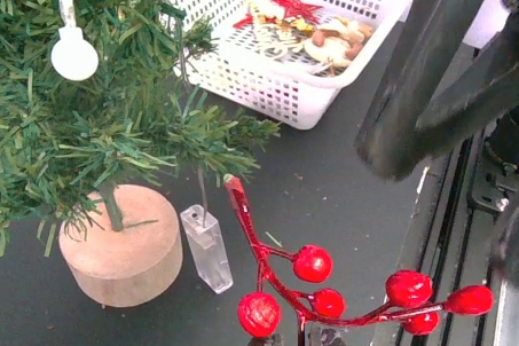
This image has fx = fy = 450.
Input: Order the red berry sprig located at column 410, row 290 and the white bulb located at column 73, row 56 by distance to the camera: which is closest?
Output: red berry sprig
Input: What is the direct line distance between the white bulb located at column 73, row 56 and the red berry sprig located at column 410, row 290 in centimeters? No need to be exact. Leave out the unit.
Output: 14
